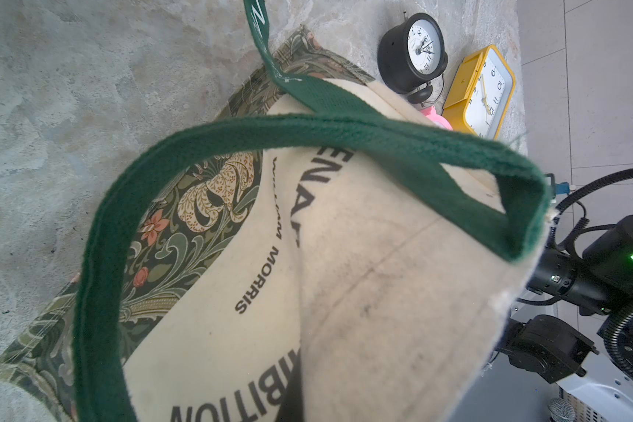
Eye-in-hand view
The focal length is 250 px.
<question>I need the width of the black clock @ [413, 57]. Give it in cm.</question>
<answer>10.5cm</answer>
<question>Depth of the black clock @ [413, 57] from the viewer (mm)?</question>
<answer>362mm</answer>
